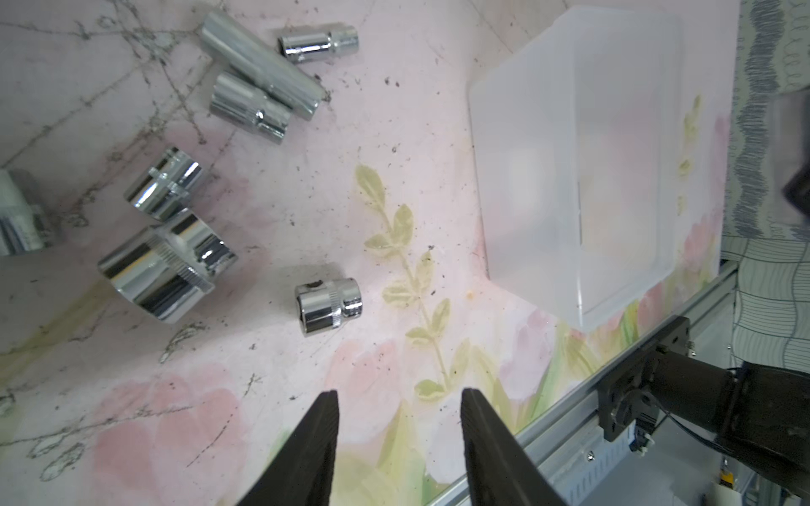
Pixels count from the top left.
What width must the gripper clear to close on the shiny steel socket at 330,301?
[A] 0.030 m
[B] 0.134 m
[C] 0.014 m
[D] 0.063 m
[A]
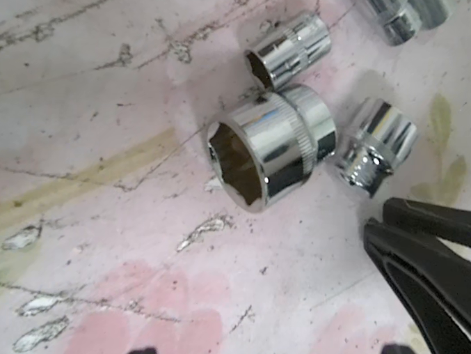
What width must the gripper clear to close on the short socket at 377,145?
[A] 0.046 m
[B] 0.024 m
[B]
